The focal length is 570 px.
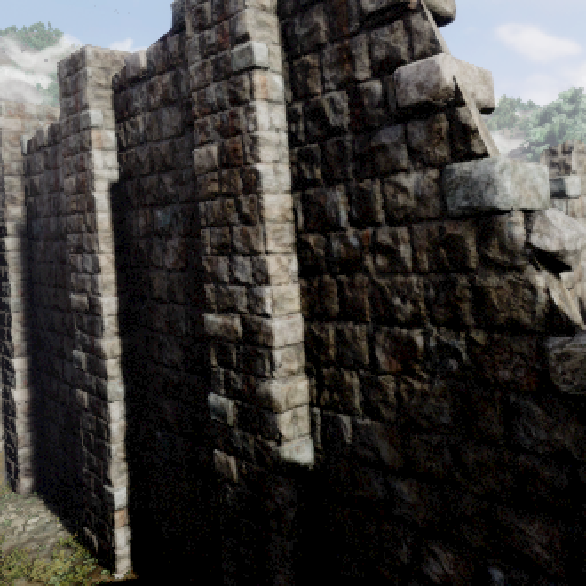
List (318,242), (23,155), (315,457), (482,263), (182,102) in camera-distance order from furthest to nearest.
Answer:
(23,155)
(182,102)
(315,457)
(318,242)
(482,263)

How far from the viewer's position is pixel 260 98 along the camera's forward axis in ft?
19.5

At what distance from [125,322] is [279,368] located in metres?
4.29

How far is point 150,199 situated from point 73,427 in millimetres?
5522

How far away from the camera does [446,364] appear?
196 inches

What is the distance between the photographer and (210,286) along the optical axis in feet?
22.9

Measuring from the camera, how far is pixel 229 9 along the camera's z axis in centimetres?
610

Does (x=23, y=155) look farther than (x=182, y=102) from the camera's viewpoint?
Yes

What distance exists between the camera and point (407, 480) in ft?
18.0

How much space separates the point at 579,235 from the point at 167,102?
6.03 meters

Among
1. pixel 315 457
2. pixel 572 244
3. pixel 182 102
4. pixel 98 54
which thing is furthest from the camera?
pixel 98 54

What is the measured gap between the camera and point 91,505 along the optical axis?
1042cm

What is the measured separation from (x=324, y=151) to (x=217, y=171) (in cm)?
144

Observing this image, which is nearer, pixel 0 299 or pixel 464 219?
pixel 464 219

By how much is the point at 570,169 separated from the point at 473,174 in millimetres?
8760

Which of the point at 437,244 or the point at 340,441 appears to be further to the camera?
the point at 340,441

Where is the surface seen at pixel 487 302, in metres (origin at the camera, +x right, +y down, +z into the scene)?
(1.62, 0.07, 4.59)

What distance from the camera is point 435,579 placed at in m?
5.38

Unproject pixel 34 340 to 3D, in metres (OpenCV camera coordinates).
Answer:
(-5.62, 0.93, 13.46)

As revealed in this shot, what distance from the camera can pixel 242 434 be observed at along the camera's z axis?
6.78m

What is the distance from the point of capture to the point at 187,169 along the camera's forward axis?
786cm

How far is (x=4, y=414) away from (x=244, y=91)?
11149 millimetres

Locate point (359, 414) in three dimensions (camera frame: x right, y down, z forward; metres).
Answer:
(0.70, 1.19, 5.88)
